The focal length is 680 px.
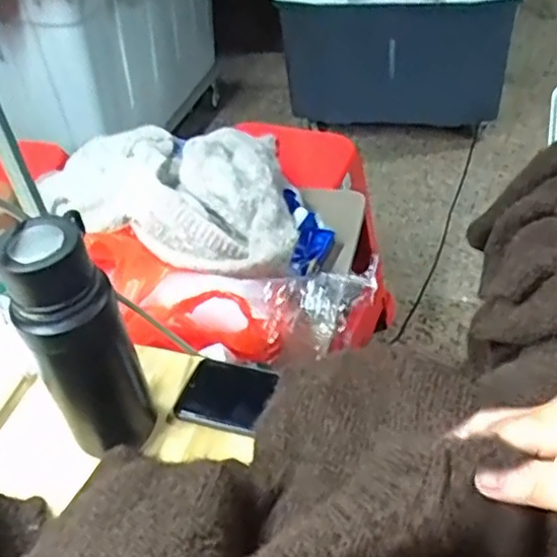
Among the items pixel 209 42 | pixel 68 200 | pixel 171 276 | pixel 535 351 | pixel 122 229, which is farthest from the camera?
pixel 209 42

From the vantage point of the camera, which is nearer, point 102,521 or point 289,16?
point 102,521

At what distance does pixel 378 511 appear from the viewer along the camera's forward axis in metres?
0.346

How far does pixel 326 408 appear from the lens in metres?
0.598

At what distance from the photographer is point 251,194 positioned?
0.969m

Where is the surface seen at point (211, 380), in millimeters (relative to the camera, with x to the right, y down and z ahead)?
(-70, 107, 707)

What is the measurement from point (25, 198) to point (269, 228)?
0.365 metres

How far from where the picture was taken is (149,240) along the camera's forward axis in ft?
3.158

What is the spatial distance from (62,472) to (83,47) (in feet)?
3.987

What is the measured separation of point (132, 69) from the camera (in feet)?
5.747

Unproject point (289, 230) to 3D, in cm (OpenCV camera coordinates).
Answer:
(1.6, -6.6, 93.6)

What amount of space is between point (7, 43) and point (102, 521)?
140.4 cm

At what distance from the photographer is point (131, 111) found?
1.782 meters

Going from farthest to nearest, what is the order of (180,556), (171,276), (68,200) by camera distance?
1. (68,200)
2. (171,276)
3. (180,556)

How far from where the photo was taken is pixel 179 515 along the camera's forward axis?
483 mm

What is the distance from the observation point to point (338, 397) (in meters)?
0.603

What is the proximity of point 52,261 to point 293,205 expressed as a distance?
0.613m

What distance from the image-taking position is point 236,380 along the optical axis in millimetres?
705

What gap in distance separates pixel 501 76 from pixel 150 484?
7.013 feet

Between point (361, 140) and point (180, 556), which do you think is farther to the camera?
point (361, 140)

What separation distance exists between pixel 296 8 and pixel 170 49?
1.591 feet

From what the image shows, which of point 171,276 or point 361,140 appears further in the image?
point 361,140

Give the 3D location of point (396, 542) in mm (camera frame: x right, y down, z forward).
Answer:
(60, 134, 343)
